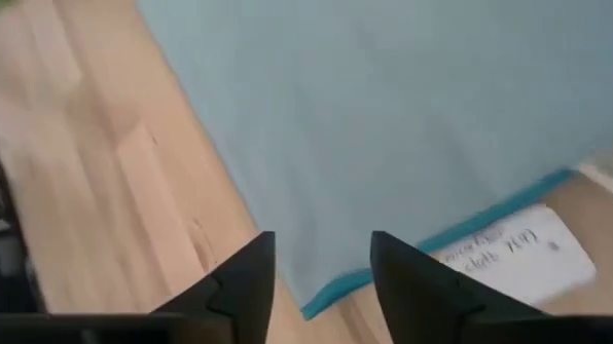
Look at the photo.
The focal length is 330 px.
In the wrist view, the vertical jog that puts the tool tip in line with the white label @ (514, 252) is 0.019 m down.
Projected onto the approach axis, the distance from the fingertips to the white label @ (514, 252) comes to 0.025 m.
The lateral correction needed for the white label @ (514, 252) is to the right.
